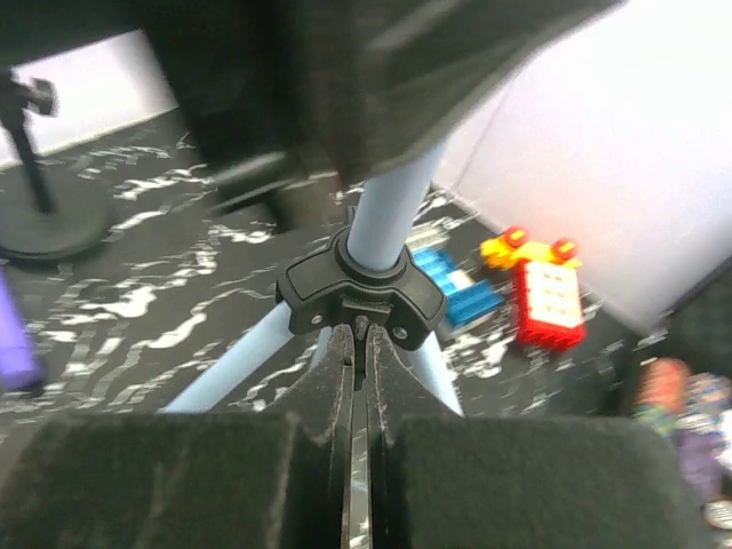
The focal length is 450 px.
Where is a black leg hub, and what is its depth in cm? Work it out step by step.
Pixel: (326, 288)
Edges: (280, 276), (447, 298)
Span in pixels = sqrt((447 - 280)^2 + (298 - 276)^2) = 168 px
Physical span ≈ 6.1 cm
Depth = focal length * physical span / span in pixels = 450 * 6.1 / 168 = 16.3 cm
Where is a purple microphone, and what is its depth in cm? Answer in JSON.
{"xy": [21, 371], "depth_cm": 34.3}
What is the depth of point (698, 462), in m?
0.407
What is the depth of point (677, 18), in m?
0.400
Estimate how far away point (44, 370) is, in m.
0.365
